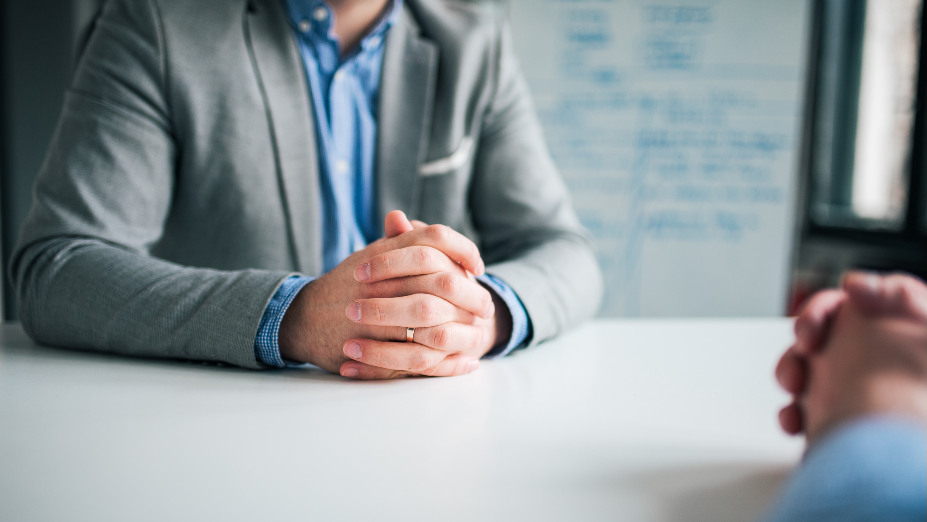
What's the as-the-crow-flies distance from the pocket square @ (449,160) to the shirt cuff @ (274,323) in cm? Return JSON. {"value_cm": 43.5}
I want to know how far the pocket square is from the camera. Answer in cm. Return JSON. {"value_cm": 99.6}
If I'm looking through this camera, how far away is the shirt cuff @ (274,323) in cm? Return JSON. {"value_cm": 63.2}
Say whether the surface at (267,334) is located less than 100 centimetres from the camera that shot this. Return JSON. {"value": true}
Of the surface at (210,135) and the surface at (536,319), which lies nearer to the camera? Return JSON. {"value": "surface at (536,319)"}
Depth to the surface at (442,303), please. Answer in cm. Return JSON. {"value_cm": 64.0}
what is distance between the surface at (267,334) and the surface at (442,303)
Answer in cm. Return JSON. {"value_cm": 15.1}
